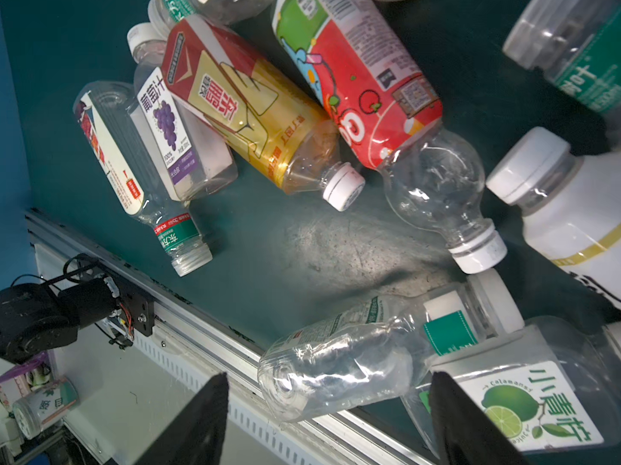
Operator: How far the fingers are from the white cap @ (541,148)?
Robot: 15.6 cm.
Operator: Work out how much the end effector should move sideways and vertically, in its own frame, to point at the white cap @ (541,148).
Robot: Right 11.3 cm and up 5.8 cm.
